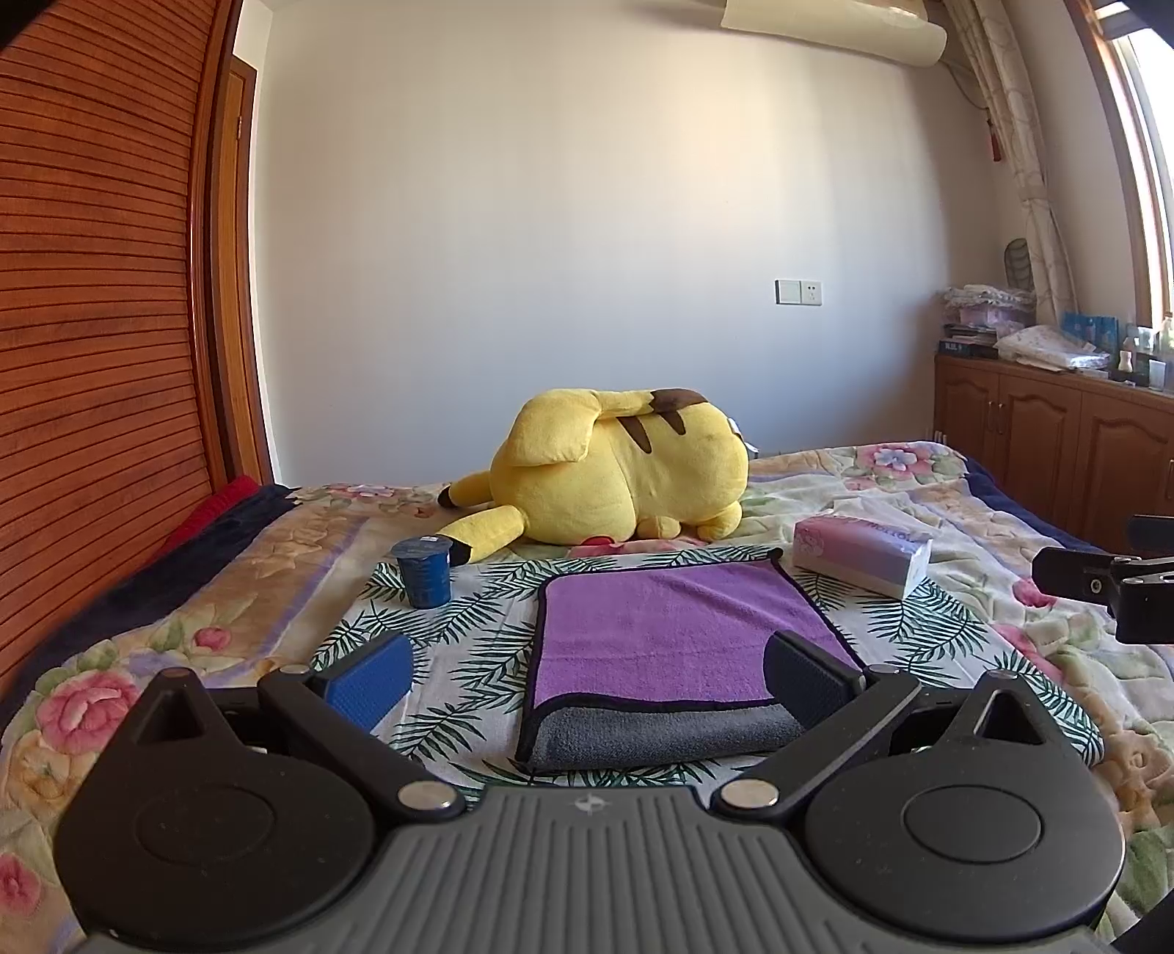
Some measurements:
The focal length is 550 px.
Which direction, left or right from the camera's perspective, does the blue cup travel if someone pushes it directly toward the yellow plush toy? right
If a bug swapped left and right in a detector, which object would it wrongly call the left one, the yellow plush toy or the tissue pack? the tissue pack
Hit the tissue pack sideways toward the farthest side edge of the frame. Which way is that, right or left? left
Would it be wrong to call the yellow plush toy the smaller one compared with the tissue pack? yes
If a lidar swept both from the same distance, which of the yellow plush toy or the blue cup would it hit with more beams? the yellow plush toy
